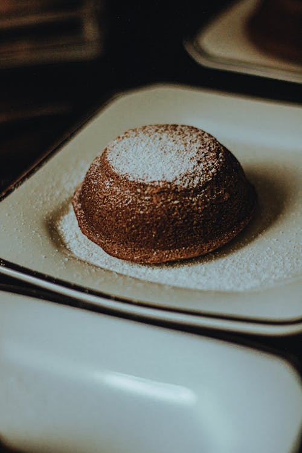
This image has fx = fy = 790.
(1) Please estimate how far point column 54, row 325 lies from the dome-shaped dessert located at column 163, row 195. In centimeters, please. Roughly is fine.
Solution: 7 centimeters
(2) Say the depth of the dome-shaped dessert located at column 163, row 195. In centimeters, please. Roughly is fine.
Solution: 33 centimeters
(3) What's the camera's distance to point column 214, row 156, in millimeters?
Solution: 344 millimeters
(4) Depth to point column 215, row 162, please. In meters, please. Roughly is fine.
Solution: 0.34 meters
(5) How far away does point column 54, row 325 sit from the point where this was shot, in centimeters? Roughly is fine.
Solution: 30 centimeters
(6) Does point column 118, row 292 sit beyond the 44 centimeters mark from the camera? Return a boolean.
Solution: false
